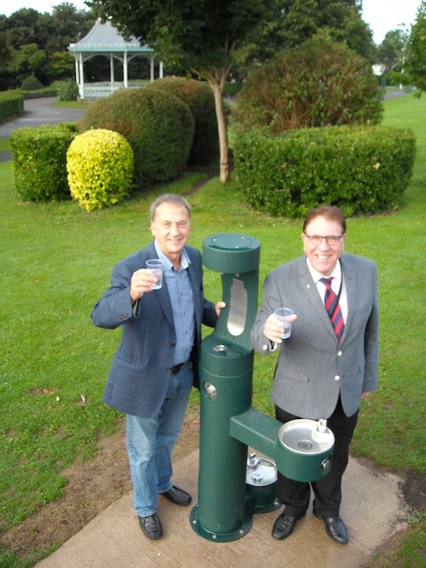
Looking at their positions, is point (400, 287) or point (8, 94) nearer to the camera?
point (400, 287)

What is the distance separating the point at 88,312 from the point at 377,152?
553cm

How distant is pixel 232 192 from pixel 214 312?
8865 mm

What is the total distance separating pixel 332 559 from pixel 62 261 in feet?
19.9

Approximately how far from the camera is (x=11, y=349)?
5.66 m

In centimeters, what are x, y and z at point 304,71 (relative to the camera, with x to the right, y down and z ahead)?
(178, -413, 1140)

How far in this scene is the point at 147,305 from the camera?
9.51 ft

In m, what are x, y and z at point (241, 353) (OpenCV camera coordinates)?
(0.14, 0.35, 2.94)

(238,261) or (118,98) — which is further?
(118,98)

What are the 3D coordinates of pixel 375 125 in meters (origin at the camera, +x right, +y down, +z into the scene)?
(3.22, -3.14, 11.59)

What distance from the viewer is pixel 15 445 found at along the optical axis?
422cm

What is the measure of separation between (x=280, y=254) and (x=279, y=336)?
578 centimetres

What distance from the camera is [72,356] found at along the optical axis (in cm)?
553

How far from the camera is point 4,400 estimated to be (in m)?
4.80

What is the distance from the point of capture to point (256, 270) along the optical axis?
2.90 metres

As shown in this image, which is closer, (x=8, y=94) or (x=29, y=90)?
(x=8, y=94)

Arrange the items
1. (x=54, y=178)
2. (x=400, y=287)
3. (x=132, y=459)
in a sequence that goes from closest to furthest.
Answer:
(x=132, y=459) → (x=400, y=287) → (x=54, y=178)

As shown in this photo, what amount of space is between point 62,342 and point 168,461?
105 inches

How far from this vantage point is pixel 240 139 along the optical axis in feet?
34.1

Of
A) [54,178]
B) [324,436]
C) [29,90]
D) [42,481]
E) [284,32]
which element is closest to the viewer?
[324,436]

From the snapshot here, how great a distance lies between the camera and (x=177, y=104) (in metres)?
12.4

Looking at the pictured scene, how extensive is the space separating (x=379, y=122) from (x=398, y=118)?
16.1m

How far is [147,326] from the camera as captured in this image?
2.92 meters
